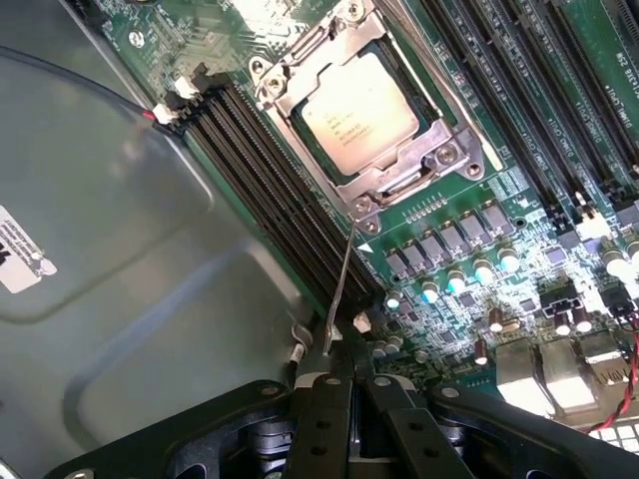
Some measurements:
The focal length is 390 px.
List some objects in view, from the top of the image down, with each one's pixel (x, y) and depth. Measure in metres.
- black memory slot: [559, 28], 0.140 m
- black memory slot: [498, 61], 0.150 m
- black memory slot: [542, 71], 0.146 m
- black memory slot: [482, 87], 0.155 m
- silver CPU processor: [334, 98], 0.173 m
- metal CPU socket: [357, 113], 0.173 m
- black memory slot: [230, 132], 0.204 m
- green motherboard: [526, 231], 0.178 m

